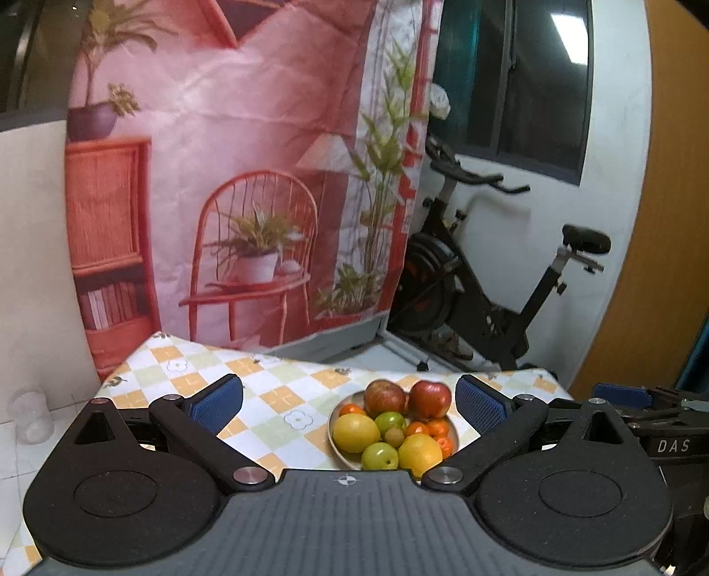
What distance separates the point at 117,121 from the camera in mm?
511

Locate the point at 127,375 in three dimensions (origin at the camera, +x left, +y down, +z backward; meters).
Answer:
(0.380, 0.131, -0.473)

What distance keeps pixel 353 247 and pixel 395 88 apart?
626 mm

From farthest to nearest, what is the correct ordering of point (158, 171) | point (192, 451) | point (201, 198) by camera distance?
1. point (201, 198)
2. point (158, 171)
3. point (192, 451)

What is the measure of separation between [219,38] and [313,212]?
0.610 meters

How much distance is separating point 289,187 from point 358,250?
1.352 ft

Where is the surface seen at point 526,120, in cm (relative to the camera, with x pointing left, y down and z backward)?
(-89.7, -90.0, -130.9)

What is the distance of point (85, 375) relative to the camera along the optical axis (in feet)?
2.864

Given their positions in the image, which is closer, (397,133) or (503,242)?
(397,133)

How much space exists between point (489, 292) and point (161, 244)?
1.431 m

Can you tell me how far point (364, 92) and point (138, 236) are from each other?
81.8 centimetres

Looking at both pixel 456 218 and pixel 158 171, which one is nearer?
pixel 158 171

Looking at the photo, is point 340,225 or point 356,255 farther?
point 356,255

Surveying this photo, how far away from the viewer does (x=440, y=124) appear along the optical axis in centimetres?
165.1

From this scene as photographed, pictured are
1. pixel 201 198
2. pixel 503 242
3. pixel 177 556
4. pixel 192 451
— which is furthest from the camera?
pixel 503 242

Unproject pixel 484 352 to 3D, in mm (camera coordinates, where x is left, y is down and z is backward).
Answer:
(-602, 231, -1363)

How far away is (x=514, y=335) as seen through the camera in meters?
1.219

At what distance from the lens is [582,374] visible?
796 millimetres

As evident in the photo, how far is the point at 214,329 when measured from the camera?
0.925 metres

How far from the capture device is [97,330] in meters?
0.651

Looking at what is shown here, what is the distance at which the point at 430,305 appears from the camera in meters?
1.484

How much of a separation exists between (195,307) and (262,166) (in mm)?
428

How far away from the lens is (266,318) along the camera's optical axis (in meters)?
1.051
